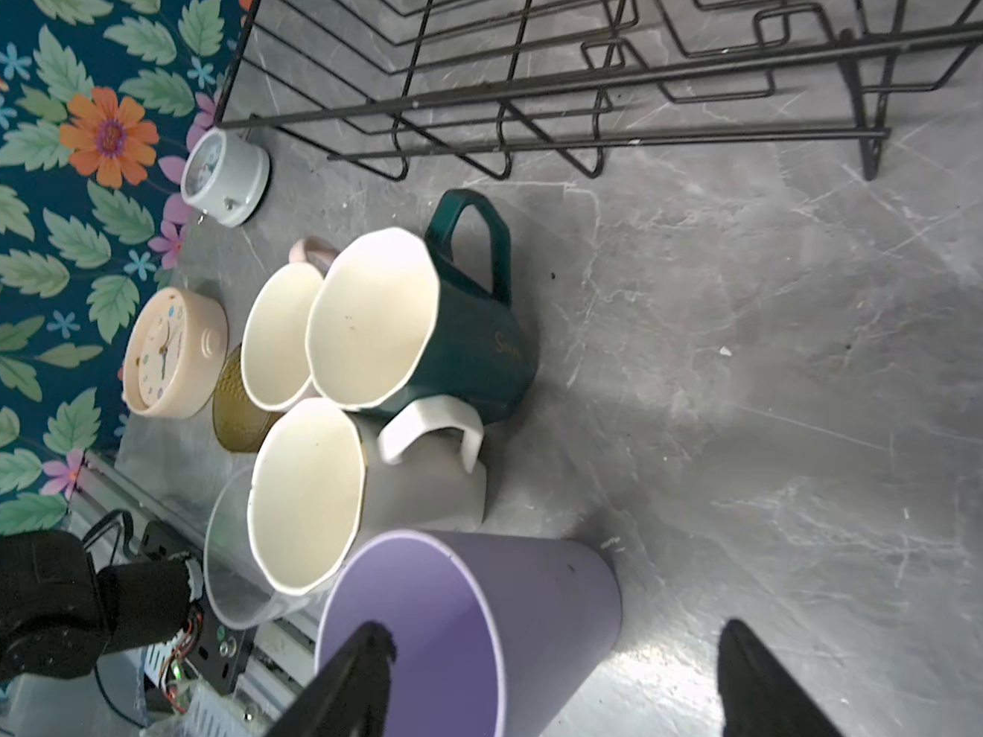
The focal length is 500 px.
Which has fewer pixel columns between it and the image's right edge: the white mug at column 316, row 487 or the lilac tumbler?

The lilac tumbler

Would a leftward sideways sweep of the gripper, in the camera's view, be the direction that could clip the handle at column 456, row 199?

Yes

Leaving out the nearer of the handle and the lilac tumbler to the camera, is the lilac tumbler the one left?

No

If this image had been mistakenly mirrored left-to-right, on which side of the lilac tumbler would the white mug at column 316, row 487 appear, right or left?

Right

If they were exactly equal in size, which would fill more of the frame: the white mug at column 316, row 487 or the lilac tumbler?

The lilac tumbler

